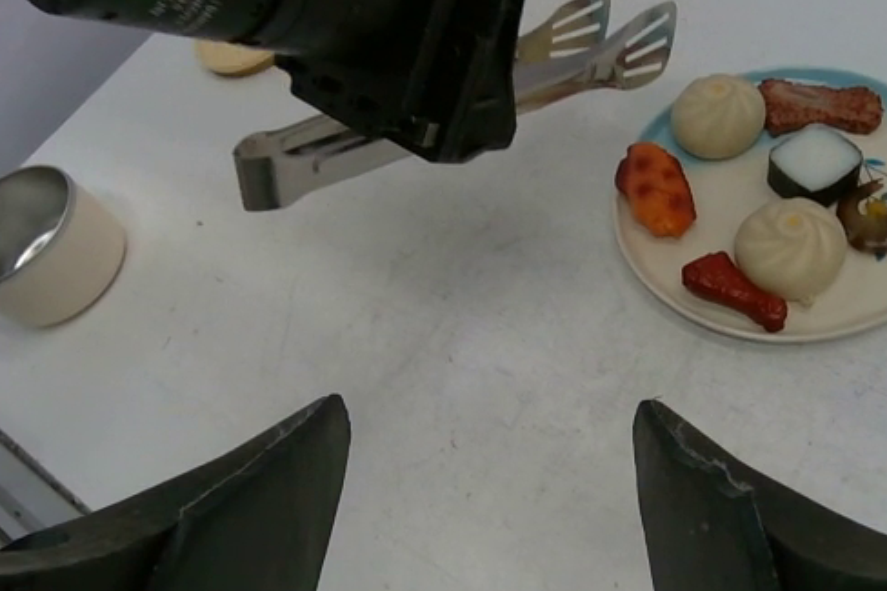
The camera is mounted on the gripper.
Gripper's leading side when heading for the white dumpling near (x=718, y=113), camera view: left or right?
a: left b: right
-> b
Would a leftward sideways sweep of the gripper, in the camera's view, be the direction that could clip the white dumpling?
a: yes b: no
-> b
